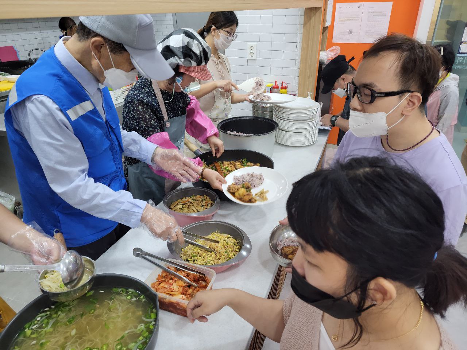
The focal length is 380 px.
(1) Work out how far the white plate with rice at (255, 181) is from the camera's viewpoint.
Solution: roughly 1.40 metres
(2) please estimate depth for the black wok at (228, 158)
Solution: roughly 1.63 metres
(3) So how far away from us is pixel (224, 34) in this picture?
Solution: roughly 2.06 metres
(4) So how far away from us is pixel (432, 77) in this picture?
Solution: roughly 1.08 metres
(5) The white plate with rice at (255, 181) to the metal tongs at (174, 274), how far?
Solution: roughly 0.52 metres
